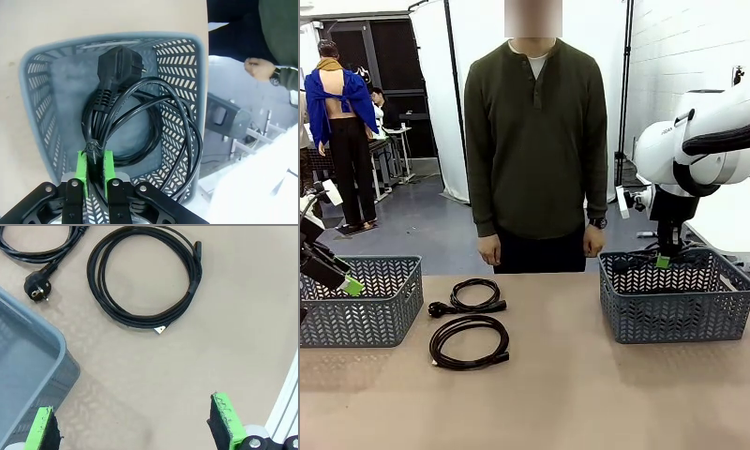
Q1. How far do you reckon point (208, 397) is from the round plug at (37, 231)?
A. 383 millimetres B. 676 millimetres C. 217 millimetres
A1. A.

Q2. How far away from the viewer does the round plug at (37, 231) sit?
A. 287 millimetres B. 192 millimetres C. 430 millimetres
A2. C.

Q3. How far into the scene is the larger coil at (145, 276), counting from the camera?
A. 602 millimetres B. 413 millimetres C. 283 millimetres
A3. B.

Q4. Please tell me the depth of point (208, 397) as seen from the camera.
A. 607 millimetres B. 140 millimetres C. 372 millimetres D. 228 millimetres
A4. C.

Q5. What's the depth of point (203, 234) in this frame?
A. 205 millimetres B. 96 millimetres C. 438 millimetres
A5. C.

